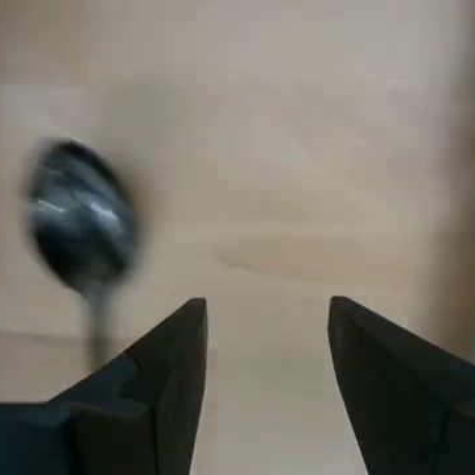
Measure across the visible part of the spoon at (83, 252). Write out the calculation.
Actual size ≈ 3.3 cm
Edges: (50, 267), (138, 228)
Size in the image = √((138 − 50)² + (267 − 228)²) = 96 px
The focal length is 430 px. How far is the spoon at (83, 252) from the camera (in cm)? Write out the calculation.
Distance = focal length × actual size / size in the image = 430 × 3.3 / 96 = 14.8 cm
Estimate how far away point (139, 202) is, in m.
0.167
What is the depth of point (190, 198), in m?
0.165
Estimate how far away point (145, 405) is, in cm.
5.9
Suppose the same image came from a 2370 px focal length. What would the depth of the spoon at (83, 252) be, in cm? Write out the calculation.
Distance = focal length × actual size / size in the image = 2370 × 3.3 / 96 = 81.5 cm
